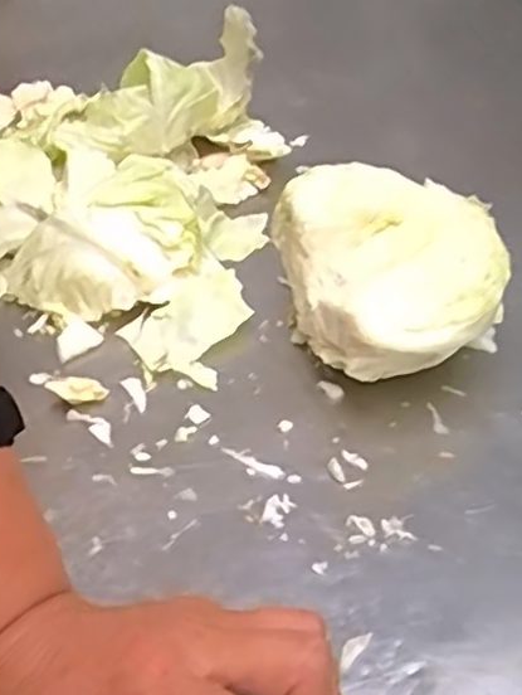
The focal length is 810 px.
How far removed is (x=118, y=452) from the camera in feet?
1.550

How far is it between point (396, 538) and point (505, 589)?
0.195 feet

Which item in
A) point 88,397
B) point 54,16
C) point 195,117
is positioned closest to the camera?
point 88,397

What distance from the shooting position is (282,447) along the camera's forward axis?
47.5 centimetres

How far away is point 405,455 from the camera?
0.466 m

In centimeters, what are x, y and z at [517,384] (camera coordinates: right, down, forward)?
(16.5, 2.4, 51.3)

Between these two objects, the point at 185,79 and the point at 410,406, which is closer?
the point at 410,406

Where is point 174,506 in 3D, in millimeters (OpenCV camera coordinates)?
(-47, 86, 445)

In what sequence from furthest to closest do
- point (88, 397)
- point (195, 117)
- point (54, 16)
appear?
point (54, 16) > point (195, 117) > point (88, 397)

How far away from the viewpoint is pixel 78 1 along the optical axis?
3.403 ft

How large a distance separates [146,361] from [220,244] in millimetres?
135

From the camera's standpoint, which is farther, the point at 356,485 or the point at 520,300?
the point at 520,300

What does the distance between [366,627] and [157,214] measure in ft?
1.062

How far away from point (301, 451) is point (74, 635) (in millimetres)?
205

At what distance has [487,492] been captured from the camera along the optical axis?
441 millimetres

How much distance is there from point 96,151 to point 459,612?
17.03 inches

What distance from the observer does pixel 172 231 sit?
0.574 m

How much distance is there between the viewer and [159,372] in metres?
0.520

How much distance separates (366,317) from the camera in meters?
0.468

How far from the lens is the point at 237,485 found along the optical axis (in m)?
0.455

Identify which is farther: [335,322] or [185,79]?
[185,79]

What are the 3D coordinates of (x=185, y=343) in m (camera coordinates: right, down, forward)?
(-0.049, -0.003, 0.539)

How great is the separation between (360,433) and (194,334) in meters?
0.132
